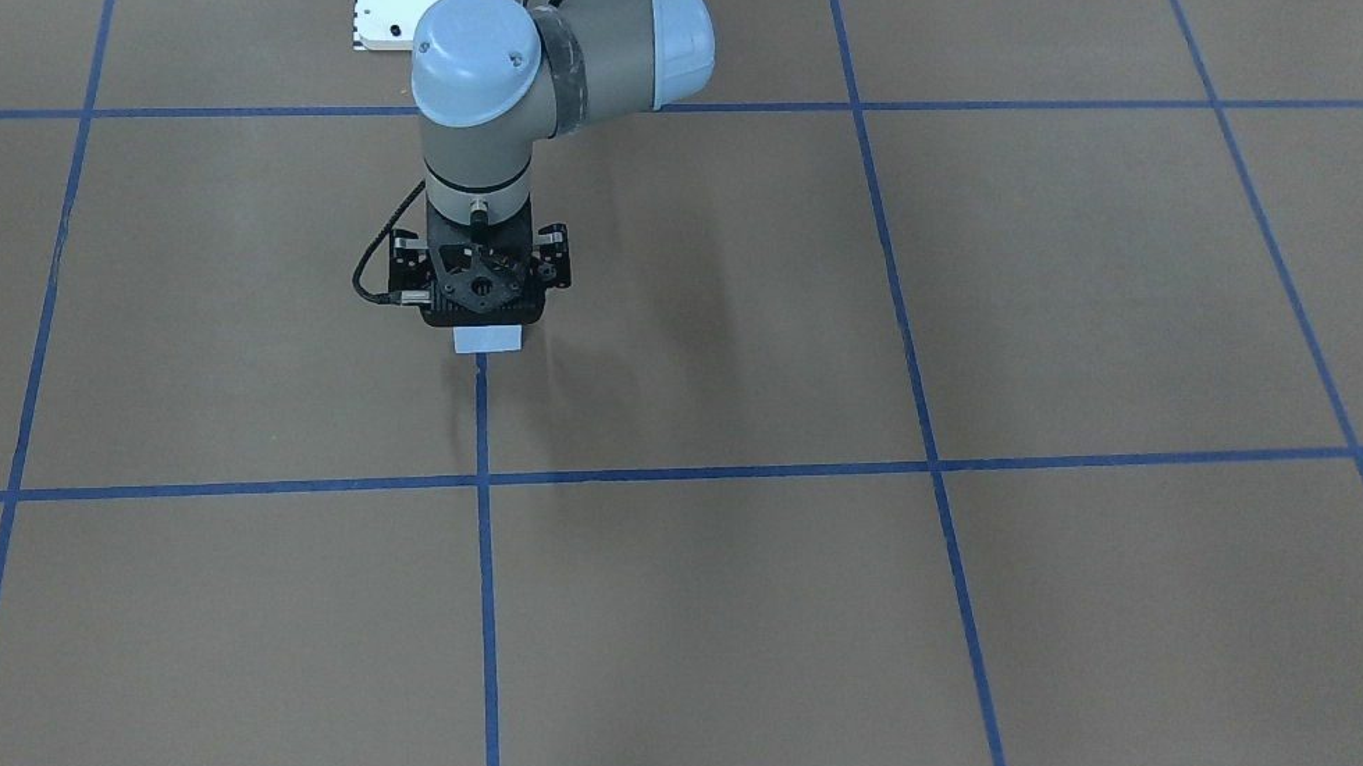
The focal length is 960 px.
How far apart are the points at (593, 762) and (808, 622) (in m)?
0.211
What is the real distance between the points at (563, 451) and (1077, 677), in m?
0.460
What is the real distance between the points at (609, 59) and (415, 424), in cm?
38.5
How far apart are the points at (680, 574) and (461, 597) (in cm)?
18.5
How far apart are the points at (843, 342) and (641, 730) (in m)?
0.401
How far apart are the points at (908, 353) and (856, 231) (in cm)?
13.9
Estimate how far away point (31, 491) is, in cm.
81.1
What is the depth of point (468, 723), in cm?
75.1
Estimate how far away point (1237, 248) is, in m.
0.968
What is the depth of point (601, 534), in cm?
81.9
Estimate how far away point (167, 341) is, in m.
0.876
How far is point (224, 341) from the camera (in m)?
0.878
